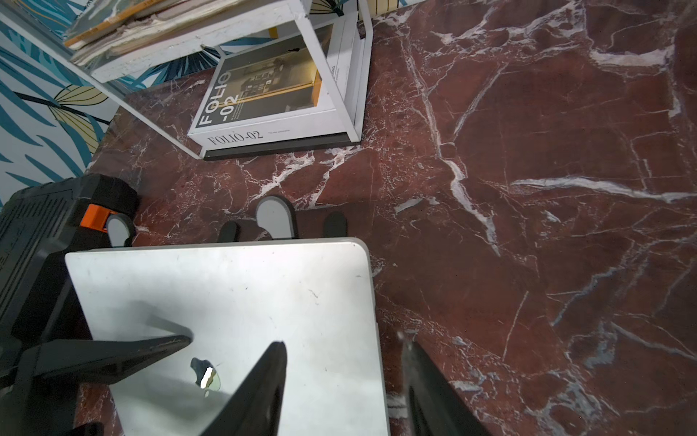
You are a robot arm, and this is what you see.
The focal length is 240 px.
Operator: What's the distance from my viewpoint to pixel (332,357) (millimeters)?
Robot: 166mm.
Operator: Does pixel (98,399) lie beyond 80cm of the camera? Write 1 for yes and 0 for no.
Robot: 0
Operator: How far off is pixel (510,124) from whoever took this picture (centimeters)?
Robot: 27.9cm.
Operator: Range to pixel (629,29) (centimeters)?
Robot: 27.3cm.
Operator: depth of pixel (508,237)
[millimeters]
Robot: 239mm.
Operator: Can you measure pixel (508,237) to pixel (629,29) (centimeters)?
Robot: 26.9cm.
